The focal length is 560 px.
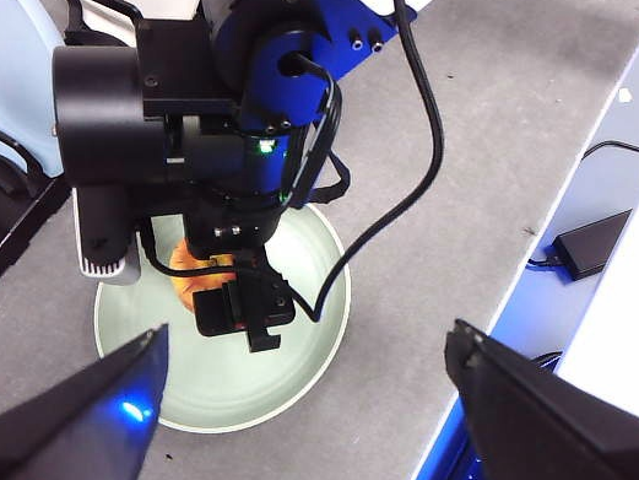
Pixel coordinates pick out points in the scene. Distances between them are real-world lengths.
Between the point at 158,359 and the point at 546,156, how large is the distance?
41.8cm

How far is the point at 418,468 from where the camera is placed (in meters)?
0.39

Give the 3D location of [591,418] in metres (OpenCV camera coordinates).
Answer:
(0.042, 0.027, 0.087)

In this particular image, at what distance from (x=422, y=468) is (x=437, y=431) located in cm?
2.7

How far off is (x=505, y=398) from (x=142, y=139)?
0.19 metres

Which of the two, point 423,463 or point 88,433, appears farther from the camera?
point 423,463

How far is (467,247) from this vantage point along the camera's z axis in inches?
17.36

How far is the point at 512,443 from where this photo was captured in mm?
101

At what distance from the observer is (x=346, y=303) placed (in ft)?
1.37

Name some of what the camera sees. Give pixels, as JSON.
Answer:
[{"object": "black power adapter", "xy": [590, 246]}]

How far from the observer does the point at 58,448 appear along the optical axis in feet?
0.27

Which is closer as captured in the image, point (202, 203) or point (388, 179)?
point (202, 203)

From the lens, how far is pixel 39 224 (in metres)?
0.50

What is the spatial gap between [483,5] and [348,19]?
14.64 inches

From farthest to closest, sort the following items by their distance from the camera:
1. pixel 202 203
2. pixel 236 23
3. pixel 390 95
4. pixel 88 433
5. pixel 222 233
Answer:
pixel 390 95
pixel 222 233
pixel 202 203
pixel 236 23
pixel 88 433

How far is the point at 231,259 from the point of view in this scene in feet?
1.11

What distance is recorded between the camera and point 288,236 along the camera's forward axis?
0.46 metres

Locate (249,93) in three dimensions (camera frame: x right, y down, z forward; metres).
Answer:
(-0.029, -0.060, 0.227)
